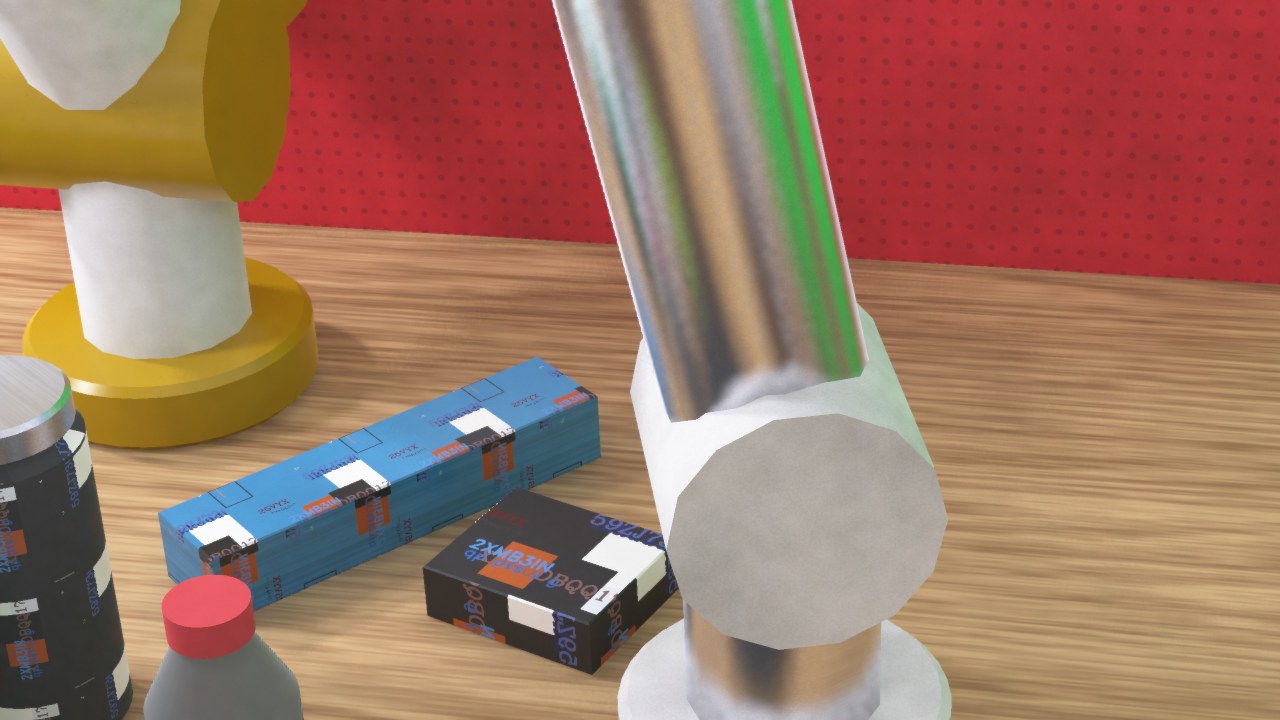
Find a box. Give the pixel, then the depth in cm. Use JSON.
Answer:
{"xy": [551, 579], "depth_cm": 101.5}

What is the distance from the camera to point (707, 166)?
0.78m

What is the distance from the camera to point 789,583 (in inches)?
33.24

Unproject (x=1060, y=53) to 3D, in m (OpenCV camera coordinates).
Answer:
(0.210, -0.153, 1.221)

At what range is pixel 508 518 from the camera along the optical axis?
105.5cm

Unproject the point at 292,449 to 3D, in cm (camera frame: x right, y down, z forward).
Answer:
(-16.5, 4.2, 116.0)

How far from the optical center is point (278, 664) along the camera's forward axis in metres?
0.84

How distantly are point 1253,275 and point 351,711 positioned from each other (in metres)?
0.55

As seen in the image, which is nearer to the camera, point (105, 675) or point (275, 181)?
point (105, 675)

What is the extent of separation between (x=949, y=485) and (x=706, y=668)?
0.25 meters

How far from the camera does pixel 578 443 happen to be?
1.13 m

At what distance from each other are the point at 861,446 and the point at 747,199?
0.10 m

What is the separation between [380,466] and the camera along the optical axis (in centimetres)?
108.0

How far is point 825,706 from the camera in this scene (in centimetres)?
89.4

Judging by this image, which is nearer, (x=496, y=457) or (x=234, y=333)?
(x=496, y=457)

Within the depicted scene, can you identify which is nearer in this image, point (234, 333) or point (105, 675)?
point (105, 675)

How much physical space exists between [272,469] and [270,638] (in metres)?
0.09

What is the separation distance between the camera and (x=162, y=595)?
41.80 inches
